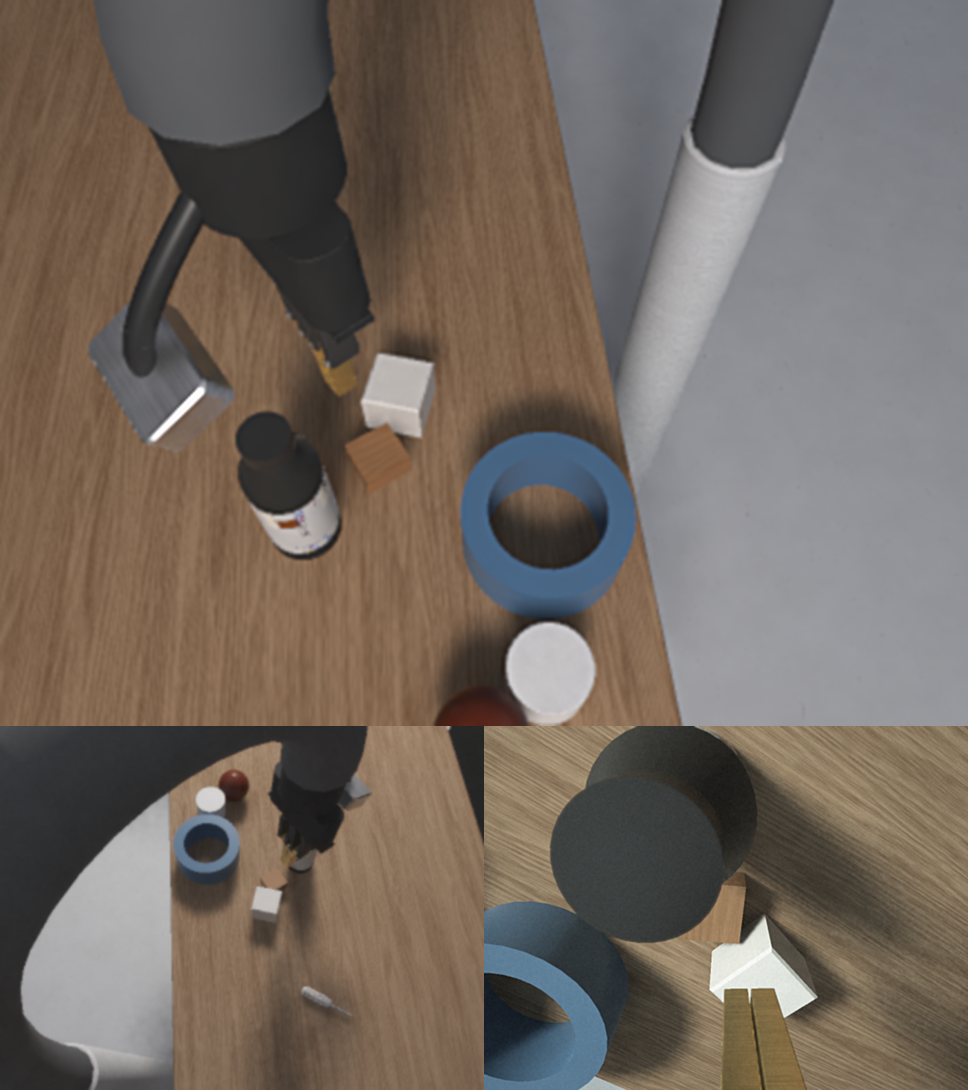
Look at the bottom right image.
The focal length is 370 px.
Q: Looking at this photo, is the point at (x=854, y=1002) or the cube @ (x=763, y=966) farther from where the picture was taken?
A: point at (x=854, y=1002)
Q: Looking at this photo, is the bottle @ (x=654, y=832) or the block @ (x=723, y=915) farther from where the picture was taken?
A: block
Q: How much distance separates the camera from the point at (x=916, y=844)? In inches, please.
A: 7.9
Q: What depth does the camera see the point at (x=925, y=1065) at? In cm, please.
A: 27.1
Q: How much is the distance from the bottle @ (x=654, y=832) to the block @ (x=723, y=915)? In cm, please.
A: 13.5
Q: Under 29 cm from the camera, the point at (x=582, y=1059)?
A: Yes.
